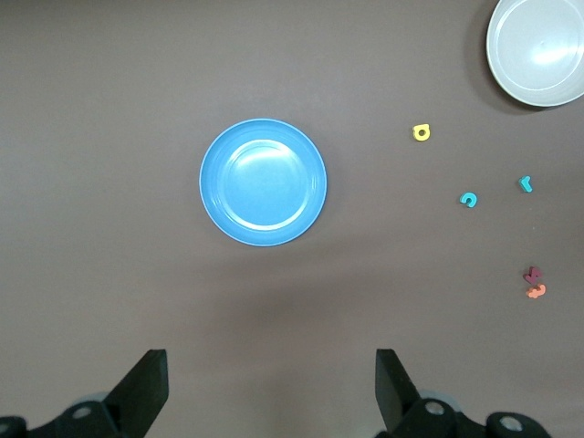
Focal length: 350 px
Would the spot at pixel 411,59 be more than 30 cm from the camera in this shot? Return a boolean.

True

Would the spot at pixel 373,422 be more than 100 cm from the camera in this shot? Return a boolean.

False

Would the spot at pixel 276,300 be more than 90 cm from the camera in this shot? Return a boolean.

False

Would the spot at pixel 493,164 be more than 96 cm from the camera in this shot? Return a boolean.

False

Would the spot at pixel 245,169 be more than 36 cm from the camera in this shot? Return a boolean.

True

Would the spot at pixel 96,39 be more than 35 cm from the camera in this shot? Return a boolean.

True

